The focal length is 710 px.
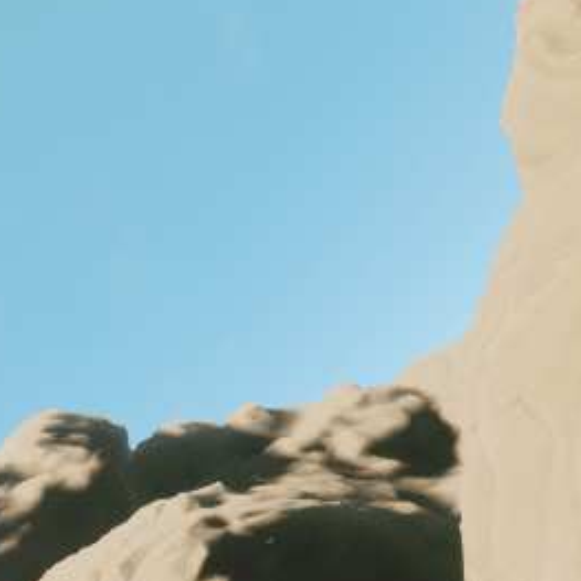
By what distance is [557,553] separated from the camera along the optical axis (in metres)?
15.3

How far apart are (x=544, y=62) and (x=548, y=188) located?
6.41 meters

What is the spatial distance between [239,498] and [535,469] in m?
46.0

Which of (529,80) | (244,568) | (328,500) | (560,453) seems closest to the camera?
(560,453)

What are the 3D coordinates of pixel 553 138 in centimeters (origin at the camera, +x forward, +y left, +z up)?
(2612, -883, 478)

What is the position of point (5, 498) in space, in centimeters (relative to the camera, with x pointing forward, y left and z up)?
(6961, 2986, -2180)

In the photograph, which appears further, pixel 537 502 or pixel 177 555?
pixel 177 555

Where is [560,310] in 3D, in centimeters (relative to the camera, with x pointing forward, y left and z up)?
(1546, -565, -58)

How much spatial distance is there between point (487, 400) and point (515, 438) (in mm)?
1524

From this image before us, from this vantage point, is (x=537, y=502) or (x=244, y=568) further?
(x=244, y=568)

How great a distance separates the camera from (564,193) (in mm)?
17323

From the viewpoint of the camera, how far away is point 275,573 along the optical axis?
5173 centimetres

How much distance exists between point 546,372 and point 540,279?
2423 millimetres

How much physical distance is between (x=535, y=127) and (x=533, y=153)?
0.89 m

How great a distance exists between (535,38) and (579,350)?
1618cm

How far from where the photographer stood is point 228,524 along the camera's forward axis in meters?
53.9

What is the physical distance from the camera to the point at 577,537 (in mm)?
14686

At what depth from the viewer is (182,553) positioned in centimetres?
5034

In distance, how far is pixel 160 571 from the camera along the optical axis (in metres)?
49.1

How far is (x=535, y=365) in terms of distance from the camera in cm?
1593

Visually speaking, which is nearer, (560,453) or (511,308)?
(560,453)

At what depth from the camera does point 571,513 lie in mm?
15003

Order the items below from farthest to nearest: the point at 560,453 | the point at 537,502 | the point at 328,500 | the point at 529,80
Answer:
the point at 328,500 > the point at 529,80 > the point at 537,502 > the point at 560,453
